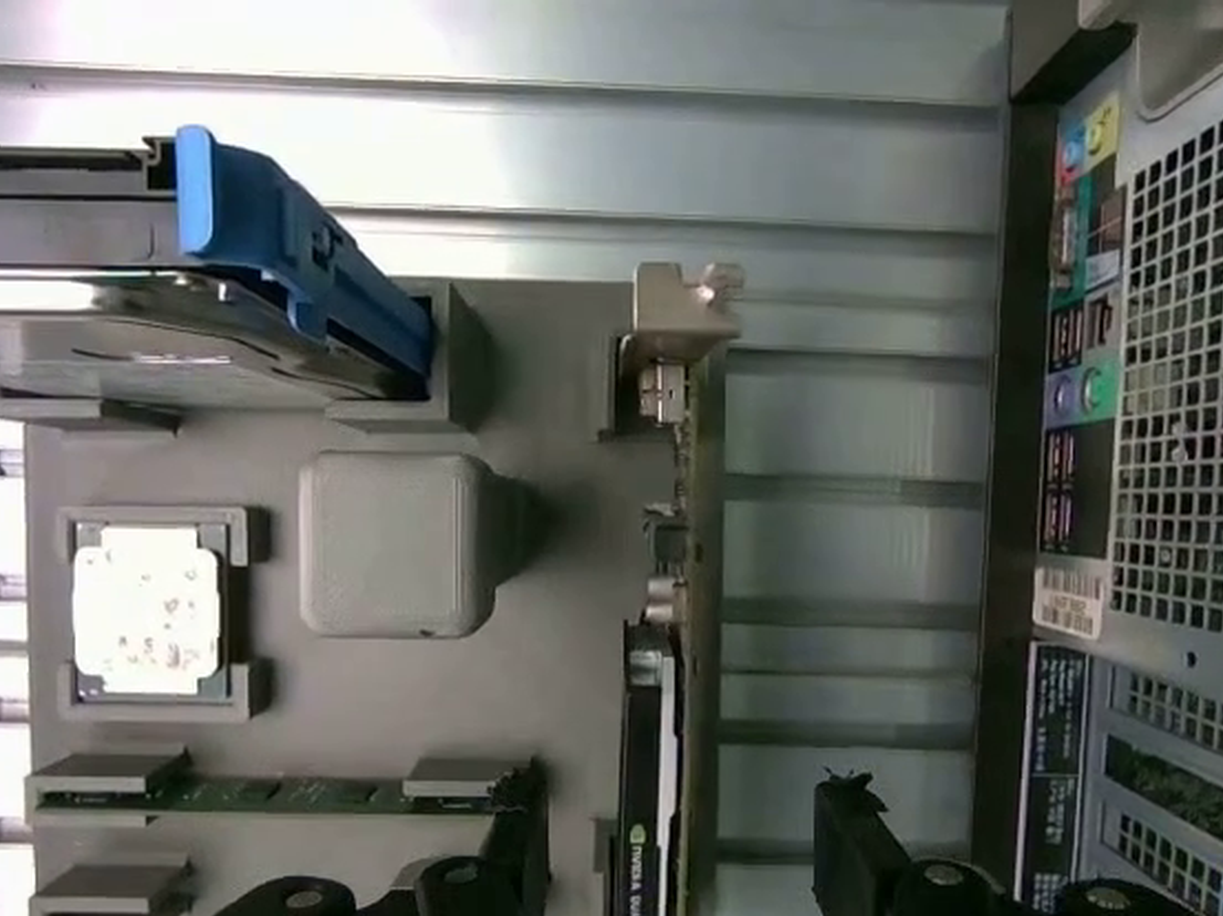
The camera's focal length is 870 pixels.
How much is the width of the processor chip (centimetres)? Tell me briefly.
Answer: About 4.4 cm.
Tell me the distance from the viewpoint to the processor chip. Measure in centimetres. Tell me briefly.
Answer: Roughly 25.7 cm from the viewpoint.
